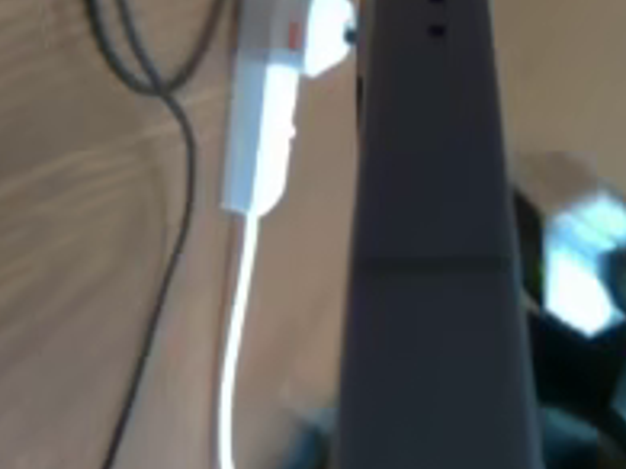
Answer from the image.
> Estimate, in the real 3D scene, the distance from pixel 226,268 to pixel 40,197. Answer in centimetres. Reply in plain English.
The distance is about 26.9 cm.
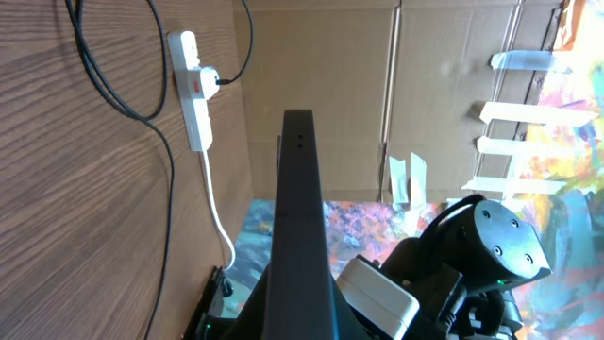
> Estimate, in the real 3D scene, the distance from pixel 27,48 to pixel 508,17. Answer in centimetres. Reply in plain English.
The distance is about 99.1 cm.
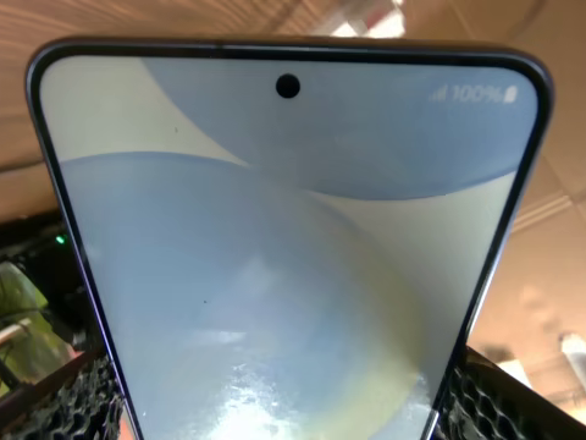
> Estimate, in the real 3D scene, the distance from pixel 523,331 to pixel 308,168. Answer in centimetres. Reply in plain English.
The distance is about 98.1 cm.
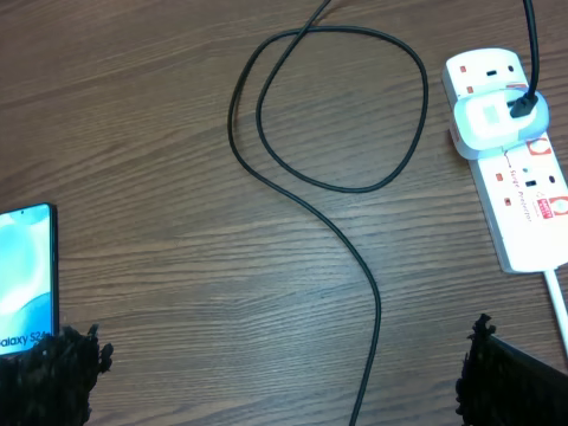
> Estimate, in the real 3D scene, the distance from pixel 23,213 to pixel 95,387. Answer in centimetres. Reply in plain English.
The distance is about 21.1 cm.
